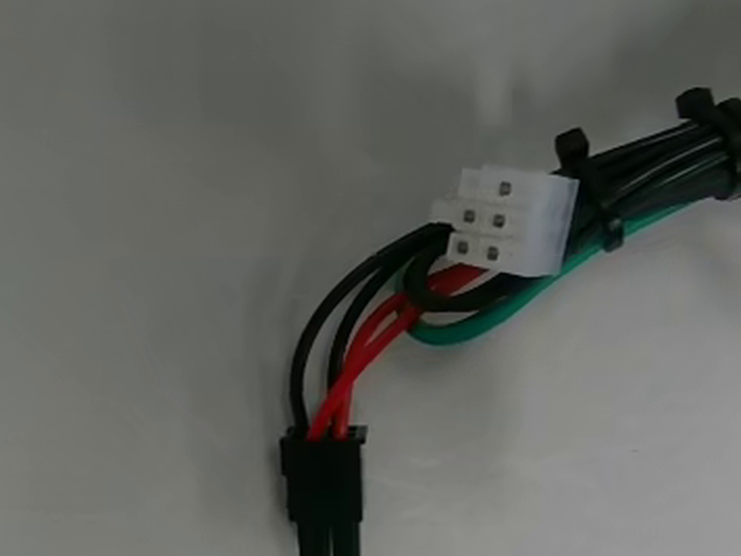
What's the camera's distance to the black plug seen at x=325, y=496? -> 13.7 centimeters
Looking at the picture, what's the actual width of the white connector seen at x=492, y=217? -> 1.3 centimeters
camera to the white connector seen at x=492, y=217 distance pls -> 10.8 centimeters
